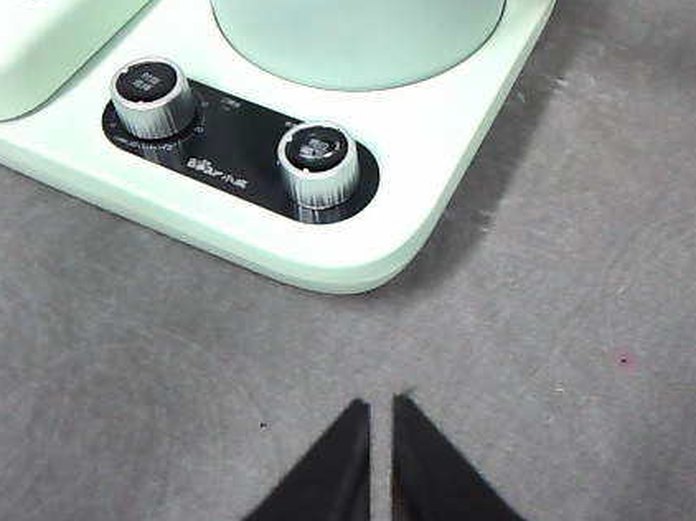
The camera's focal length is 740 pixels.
Say whether the grey table located at (693,396) is located less than 200 millimeters from the camera that shot this.
No.

Has the surface at (287,361) got more than 250 millimeters of space between it and the camera?
Yes.

Need depth of the surface at (60,134) from the camera.
About 343 millimeters from the camera.

Please tell me the depth of the surface at (155,472) as seen from the camera.
Somewhere near 314 millimeters.

Depth reading at the surface at (653,229)?
Roughly 368 millimeters from the viewpoint.

